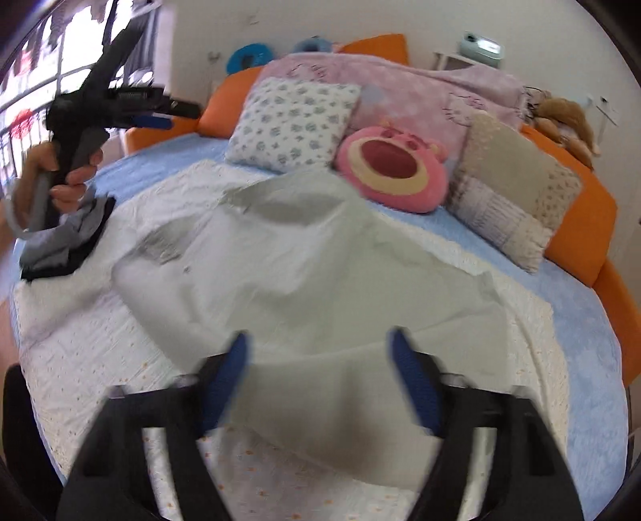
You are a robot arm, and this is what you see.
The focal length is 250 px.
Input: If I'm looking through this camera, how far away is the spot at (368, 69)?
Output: ~66.6 cm
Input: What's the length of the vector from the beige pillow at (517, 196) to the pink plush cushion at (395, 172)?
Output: ~36.0 cm
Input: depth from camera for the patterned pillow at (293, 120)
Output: ~68.6 cm
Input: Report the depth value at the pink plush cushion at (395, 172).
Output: ~60.9 cm
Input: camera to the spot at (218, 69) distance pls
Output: ~109.8 cm
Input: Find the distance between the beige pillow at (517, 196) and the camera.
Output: ~48.8 cm
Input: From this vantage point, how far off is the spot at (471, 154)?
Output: ~57.9 cm
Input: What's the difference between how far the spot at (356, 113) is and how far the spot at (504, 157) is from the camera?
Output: ~23.7 cm
